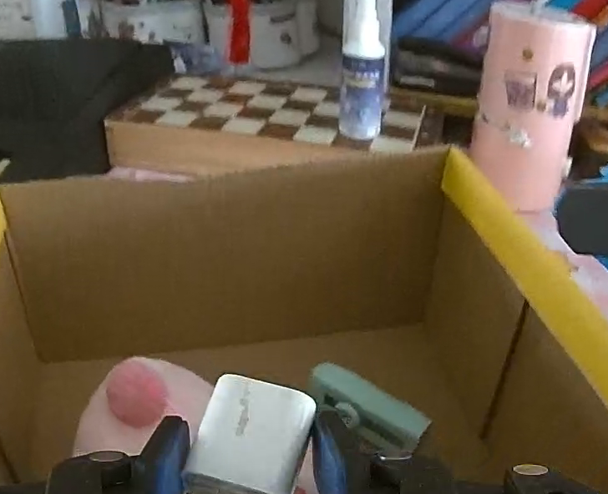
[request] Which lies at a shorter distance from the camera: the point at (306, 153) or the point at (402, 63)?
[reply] the point at (306, 153)
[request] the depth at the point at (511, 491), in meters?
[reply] about 0.089 m
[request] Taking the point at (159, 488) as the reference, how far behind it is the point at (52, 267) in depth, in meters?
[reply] about 0.201 m
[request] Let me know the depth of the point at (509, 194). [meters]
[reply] about 0.500 m
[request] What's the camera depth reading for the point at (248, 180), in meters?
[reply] about 0.301 m
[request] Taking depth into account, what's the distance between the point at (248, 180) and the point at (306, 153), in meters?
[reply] about 0.200 m
